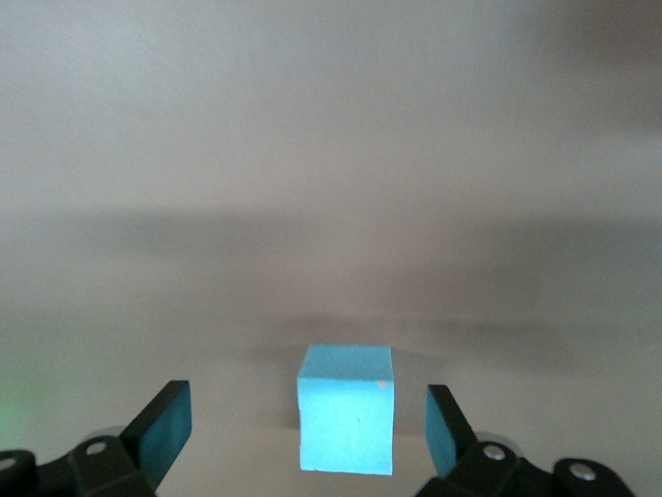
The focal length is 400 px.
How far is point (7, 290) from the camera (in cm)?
30.9
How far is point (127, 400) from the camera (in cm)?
32.8
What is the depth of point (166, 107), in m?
0.257
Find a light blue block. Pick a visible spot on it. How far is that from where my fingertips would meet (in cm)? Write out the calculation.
Where the fingertips would meet: pixel (309, 404), depth ≈ 16.4 cm
Light blue block: pixel (345, 388), depth ≈ 24.1 cm
Ahead = object depth - fingertip depth = 24.1 - 16.4 = 7.7 cm
Right of the fingertips ≈ 1.7 cm
Down from the fingertips ≈ 1.9 cm
Straight-line distance = sqrt(ahead^2 + right^2 + down^2) = sqrt(7.7^2 + 1.7^2 + 1.9^2) = 8.1 cm
